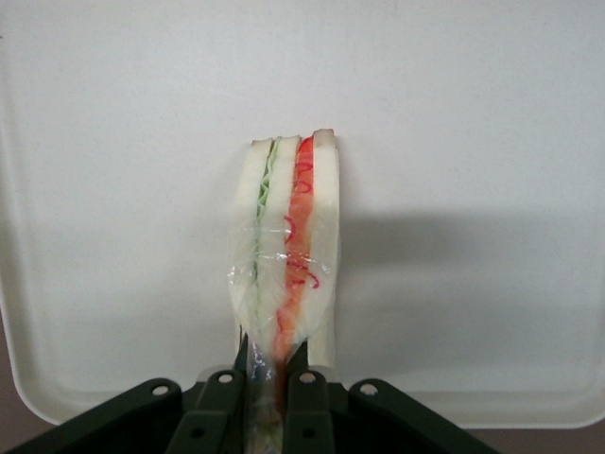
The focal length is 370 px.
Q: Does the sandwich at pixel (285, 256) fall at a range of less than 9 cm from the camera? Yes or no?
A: No
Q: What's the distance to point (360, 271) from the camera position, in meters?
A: 0.221 m
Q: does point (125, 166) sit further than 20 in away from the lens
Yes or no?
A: No
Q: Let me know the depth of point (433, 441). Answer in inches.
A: 3.5 in
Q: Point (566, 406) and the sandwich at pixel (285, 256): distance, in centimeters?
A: 22.2 cm
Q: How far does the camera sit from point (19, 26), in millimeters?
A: 199 mm
